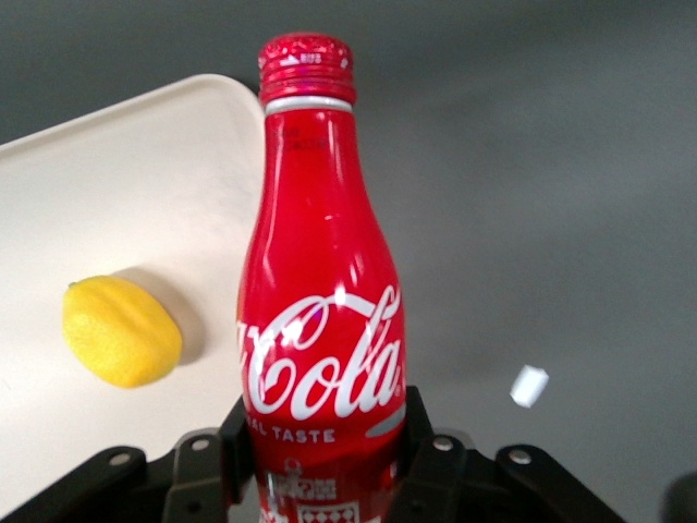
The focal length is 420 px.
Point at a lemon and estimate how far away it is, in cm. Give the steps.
Position in the image: (120, 330)
Edge pixels: (71, 283), (165, 376)
Apparent size = √((165 − 71)² + (376 − 283)²) = 132 px
Physical size ≈ 8.2 cm
Distance = focal length × physical size ÷ apparent size = 420 × 8.2 ÷ 132 = 26.1 cm
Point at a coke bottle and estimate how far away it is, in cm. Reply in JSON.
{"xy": [319, 316], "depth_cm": 10.6}
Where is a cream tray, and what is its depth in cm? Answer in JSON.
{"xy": [163, 185], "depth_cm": 27.8}
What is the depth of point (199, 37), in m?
0.260
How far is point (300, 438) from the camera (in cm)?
10.9
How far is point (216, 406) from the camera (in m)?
0.312
